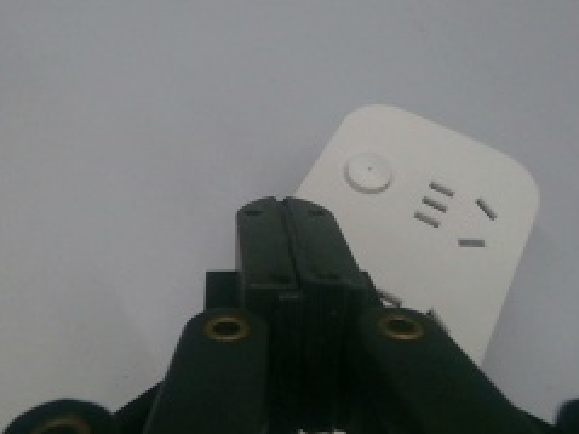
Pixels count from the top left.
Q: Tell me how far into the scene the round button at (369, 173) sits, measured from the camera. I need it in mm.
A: Around 172 millimeters.
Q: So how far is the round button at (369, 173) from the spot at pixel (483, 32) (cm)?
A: Around 13.6 centimeters.
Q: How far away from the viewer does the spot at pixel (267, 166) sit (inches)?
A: Around 8.3 inches.
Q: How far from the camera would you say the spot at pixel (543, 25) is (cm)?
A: Around 27.0 centimeters.
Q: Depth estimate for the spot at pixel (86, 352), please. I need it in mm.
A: Around 166 millimeters.
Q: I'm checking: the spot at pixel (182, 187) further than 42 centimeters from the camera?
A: No.
